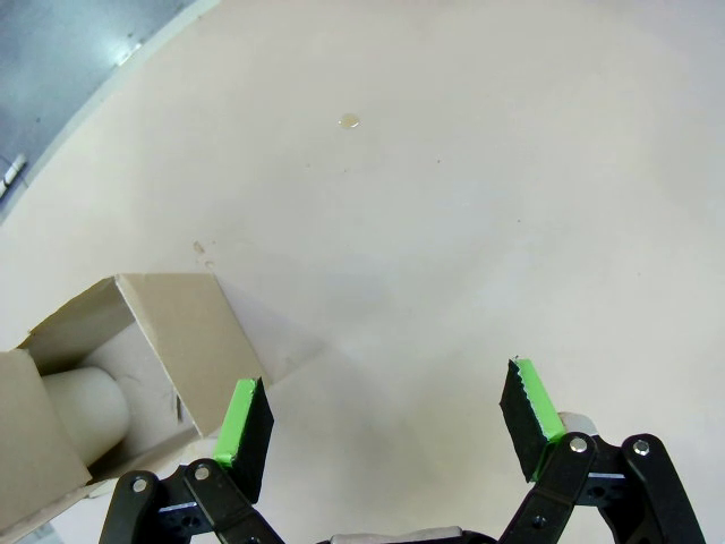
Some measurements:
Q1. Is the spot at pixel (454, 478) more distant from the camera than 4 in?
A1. yes

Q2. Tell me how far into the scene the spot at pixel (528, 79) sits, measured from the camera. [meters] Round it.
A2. Roughly 0.23 m from the viewpoint.

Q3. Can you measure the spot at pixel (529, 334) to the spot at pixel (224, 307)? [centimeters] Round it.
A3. Approximately 18 cm.

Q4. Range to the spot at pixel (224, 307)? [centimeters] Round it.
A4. Somewhere near 24 cm.

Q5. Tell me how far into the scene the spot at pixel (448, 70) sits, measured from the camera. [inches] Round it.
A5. Looks like 9 in.

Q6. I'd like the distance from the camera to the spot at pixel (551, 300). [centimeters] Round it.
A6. It's 23 cm away.

